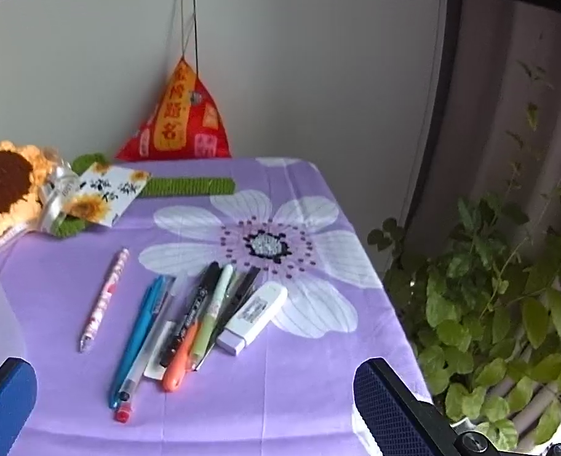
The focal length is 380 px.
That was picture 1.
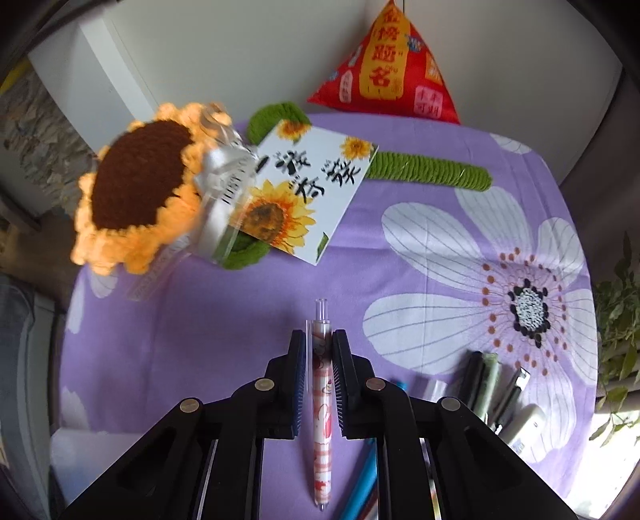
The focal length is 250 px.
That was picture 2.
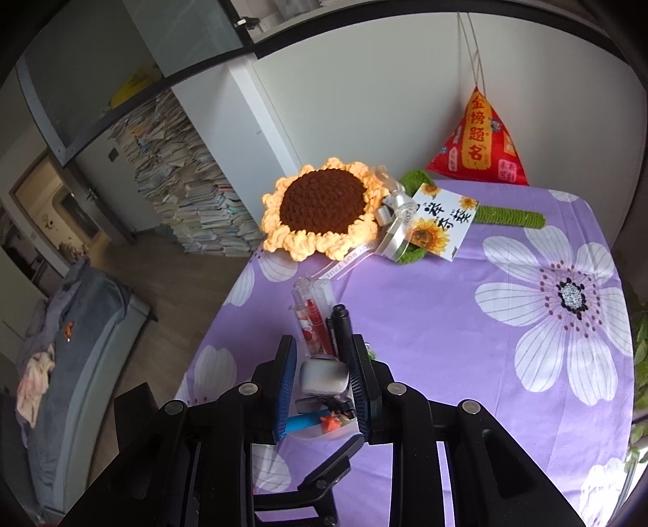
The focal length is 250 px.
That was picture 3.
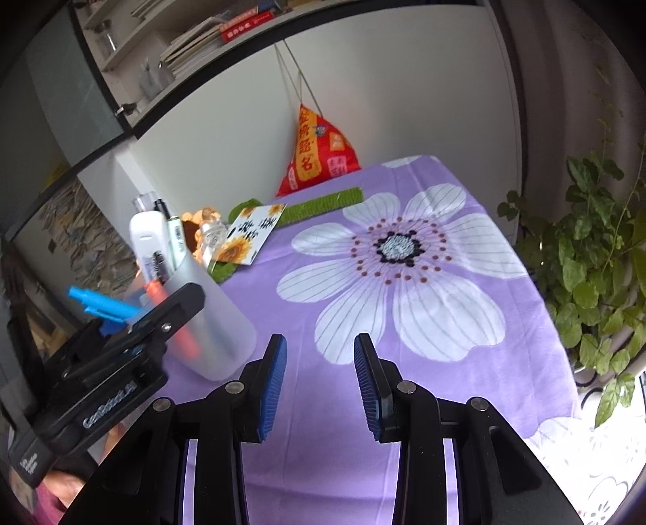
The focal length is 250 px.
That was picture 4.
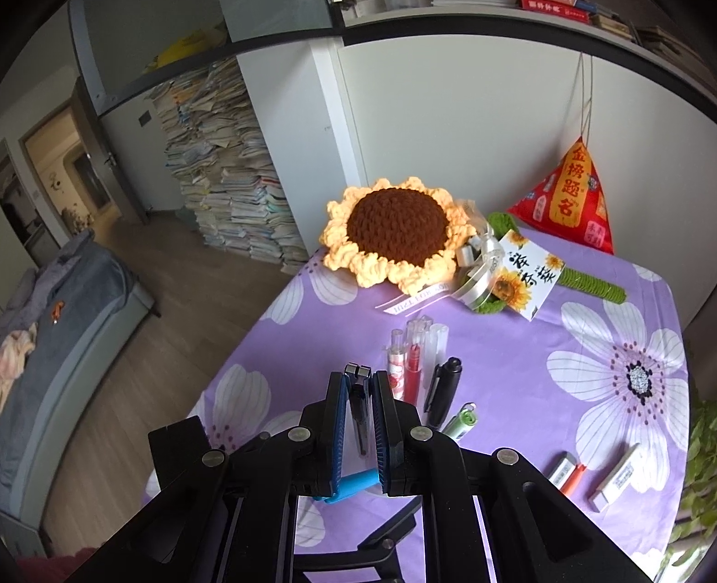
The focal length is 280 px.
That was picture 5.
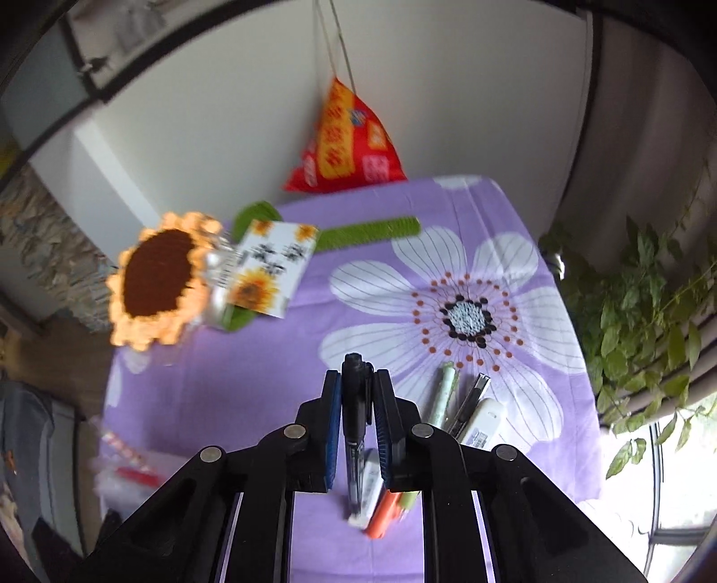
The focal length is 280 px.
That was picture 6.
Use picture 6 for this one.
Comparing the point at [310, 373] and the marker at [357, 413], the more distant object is the point at [310, 373].
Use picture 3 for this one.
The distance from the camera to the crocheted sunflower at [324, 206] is 32 centimeters.
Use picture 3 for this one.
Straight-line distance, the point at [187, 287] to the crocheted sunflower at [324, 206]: 134 centimeters.
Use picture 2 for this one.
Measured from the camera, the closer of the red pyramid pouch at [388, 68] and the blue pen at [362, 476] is the blue pen.
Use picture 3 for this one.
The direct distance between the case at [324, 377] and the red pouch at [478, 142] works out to 46 centimeters.
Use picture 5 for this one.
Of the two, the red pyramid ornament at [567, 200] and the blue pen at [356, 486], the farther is the red pyramid ornament.
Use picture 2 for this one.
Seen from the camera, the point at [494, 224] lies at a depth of 16 centimeters.
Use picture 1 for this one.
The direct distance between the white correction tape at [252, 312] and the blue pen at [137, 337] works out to 10 centimeters.
